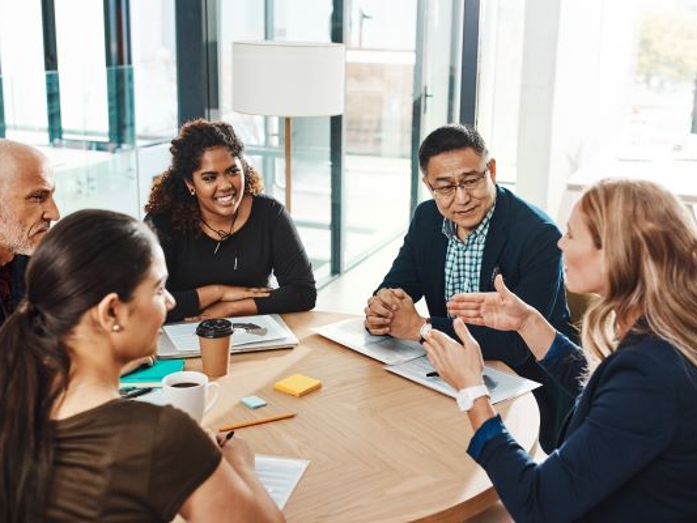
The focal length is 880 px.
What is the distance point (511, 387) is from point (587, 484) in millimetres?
611

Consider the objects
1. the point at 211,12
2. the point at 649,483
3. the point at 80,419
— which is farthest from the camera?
the point at 211,12

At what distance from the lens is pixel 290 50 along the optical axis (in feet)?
11.7

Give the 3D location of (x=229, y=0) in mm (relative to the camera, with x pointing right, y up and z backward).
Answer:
(-607, 1332, -4527)

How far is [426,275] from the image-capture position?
9.24 ft

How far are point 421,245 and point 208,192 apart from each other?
2.39 ft

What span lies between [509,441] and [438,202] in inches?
46.4

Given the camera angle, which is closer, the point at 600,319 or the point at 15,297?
the point at 600,319

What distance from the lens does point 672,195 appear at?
63.3 inches

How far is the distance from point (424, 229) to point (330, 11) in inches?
97.7

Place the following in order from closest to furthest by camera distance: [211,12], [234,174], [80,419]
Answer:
[80,419], [234,174], [211,12]

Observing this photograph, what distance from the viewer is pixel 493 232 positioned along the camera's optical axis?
2645mm

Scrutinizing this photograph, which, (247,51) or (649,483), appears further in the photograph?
(247,51)

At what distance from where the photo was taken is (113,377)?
4.17 feet

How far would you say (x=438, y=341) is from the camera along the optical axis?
182 cm

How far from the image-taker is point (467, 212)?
2.65 meters

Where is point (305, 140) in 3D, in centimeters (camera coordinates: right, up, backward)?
(-25, 71, -522)

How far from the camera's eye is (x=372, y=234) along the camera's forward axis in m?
5.96

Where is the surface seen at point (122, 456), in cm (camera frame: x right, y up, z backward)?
(-30, -26, -117)

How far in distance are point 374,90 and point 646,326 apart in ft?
13.4

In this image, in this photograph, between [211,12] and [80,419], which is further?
[211,12]

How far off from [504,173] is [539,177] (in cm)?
17

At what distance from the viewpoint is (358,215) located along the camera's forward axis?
577 cm
